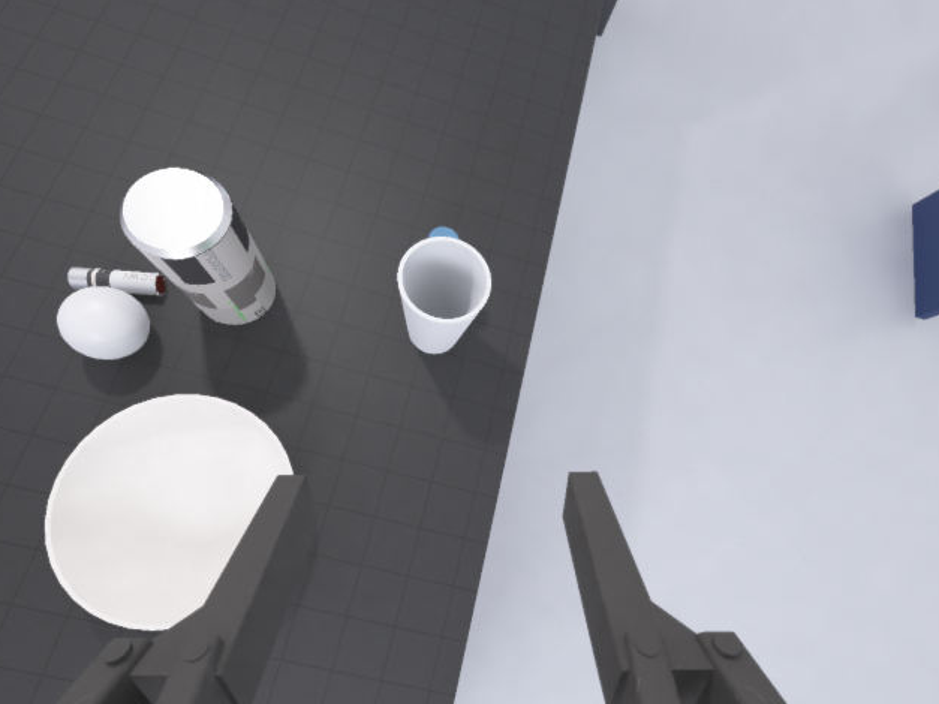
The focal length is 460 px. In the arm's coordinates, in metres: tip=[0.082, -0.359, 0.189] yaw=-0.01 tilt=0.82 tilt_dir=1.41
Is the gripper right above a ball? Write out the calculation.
Ball: at (104, 322)
Going straight down, the gripper lands at: (411, 497)
Offset right in the picture ≈ -0.227 m
Offset up in the picture ≈ 0.126 m
Picture right, in the arm's axes = (cos(yaw), sin(yaw)) = (cos(-0.01), sin(-0.01)) = (1.000, -0.010)
Picture up, in the arm's axes = (-sin(yaw), cos(yaw)) = (0.010, 1.000)
Move = offset right × picture right + offset up × picture up = -0.227 × (1.000, -0.010) + 0.126 × (0.010, 1.000) = (-0.226, 0.128) m
Target = tip + move = (0.082, -0.359) + (-0.226, 0.128) = (-0.144, -0.231) m
Length of the move = √((-0.226)² + 0.128²) = 0.260 m
Lined up (within 0.02 m)? 0.260 ≥ 0.02, so no
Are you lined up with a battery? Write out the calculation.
Battery: at (117, 280)
Going straight down, the gripper lands at: (411, 497)
Offset right in the picture ≈ -0.245 m
Offset up in the picture ≈ 0.176 m
Picture right, in the arm's axes = (cos(yaw), sin(yaw)) = (cos(-0.01), sin(-0.01)) = (1.000, -0.010)
Picture up, in the arm's axes = (-sin(yaw), cos(yaw)) = (0.010, 1.000)
Move = offset right × picture right + offset up × picture up = -0.245 × (1.000, -0.010) + 0.176 × (0.010, 1.000) = (-0.243, 0.178) m
Target = tip + move = (0.082, -0.359) + (-0.243, 0.178) = (-0.161, -0.181) m
Length of the move = √((-0.243)² + 0.178²) = 0.301 m
Lined up (within 0.02 m)? 0.301 ≥ 0.02, so no
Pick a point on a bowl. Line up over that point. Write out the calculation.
Bowl: at (157, 507)
Going straight down, the gripper lands at: (411, 497)
Offset right in the picture ≈ -0.195 m
Offset up in the picture ≈ -0.006 m
Picture right, in the arm's axes = (cos(yaw), sin(yaw)) = (cos(-0.01), sin(-0.01)) = (1.000, -0.010)
Picture up, in the arm's axes = (-sin(yaw), cos(yaw)) = (0.010, 1.000)
Move = offset right × picture right + offset up × picture up = -0.195 × (1.000, -0.010) + (-0.006) × (0.010, 1.000) = (-0.195, -0.004) m
Target = tip + move = (0.082, -0.359) + (-0.195, -0.004) = (-0.113, -0.363) m
Length of the move = √((-0.195)² + (-0.004)²) = 0.195 m
Lined up to begin with (within 0.02 m)? 0.195 ≥ 0.02, so no
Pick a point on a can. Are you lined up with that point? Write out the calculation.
Can: at (198, 243)
Going straight down, the gripper lands at: (411, 497)
Offset right in the picture ≈ -0.141 m
Offset up in the picture ≈ 0.157 m
Picture right, in the arm's axes = (cos(yaw), sin(yaw)) = (cos(-0.01), sin(-0.01)) = (1.000, -0.010)
Picture up, in the arm's axes = (-sin(yaw), cos(yaw)) = (0.010, 1.000)
Move = offset right × picture right + offset up × picture up = -0.141 × (1.000, -0.010) + 0.157 × (0.010, 1.000) = (-0.139, 0.158) m
Target = tip + move = (0.082, -0.359) + (-0.139, 0.158) = (-0.057, -0.201) m
Length of the move = √((-0.139)² + 0.158²) = 0.210 m
Lined up (within 0.02 m)? 0.210 ≥ 0.02, so no
